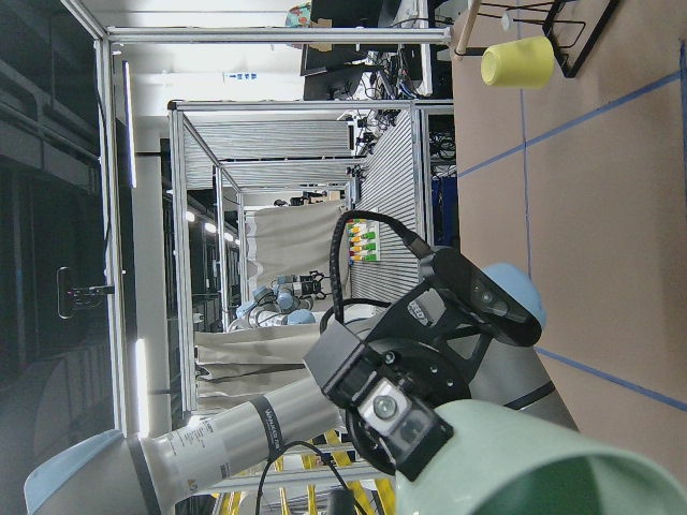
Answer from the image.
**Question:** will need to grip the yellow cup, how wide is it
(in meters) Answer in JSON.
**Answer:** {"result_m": 0.065}

